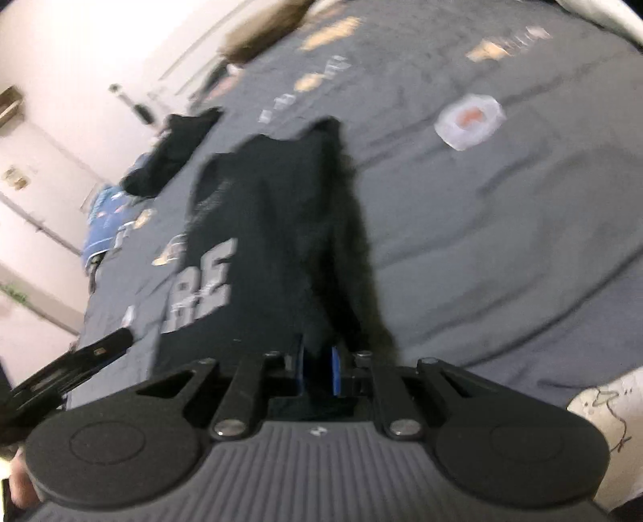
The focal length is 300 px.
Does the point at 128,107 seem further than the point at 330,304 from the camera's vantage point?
Yes

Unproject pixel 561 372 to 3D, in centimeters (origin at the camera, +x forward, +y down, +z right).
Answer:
(11.5, 5.6, 13.0)

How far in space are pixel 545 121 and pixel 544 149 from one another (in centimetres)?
3.5

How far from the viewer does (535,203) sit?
0.152m

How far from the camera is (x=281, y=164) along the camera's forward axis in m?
0.285

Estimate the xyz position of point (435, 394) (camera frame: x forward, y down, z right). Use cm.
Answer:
(6.7, 3.2, 3.0)

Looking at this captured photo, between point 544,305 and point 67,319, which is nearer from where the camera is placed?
point 544,305

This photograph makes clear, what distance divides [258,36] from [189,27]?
1.963 ft

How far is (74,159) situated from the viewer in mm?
1803

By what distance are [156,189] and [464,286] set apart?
31.08 inches

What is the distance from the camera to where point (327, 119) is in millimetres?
331

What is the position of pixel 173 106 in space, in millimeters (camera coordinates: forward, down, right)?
(1650, -1115, -996)

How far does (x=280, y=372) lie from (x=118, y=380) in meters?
0.422

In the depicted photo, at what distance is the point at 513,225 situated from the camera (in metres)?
0.157

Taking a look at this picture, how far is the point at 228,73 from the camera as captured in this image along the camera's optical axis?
131.6 cm

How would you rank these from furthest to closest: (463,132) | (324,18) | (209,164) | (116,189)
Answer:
(116,189)
(324,18)
(209,164)
(463,132)

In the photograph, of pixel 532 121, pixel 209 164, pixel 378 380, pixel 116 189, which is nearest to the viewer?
pixel 378 380

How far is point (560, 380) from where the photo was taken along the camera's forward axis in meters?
0.114

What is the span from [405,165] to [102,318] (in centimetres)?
67.8

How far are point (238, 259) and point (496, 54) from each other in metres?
0.365

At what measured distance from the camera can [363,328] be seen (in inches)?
7.27

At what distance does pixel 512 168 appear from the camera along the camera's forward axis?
17.0cm

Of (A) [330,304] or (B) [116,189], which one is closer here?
(A) [330,304]
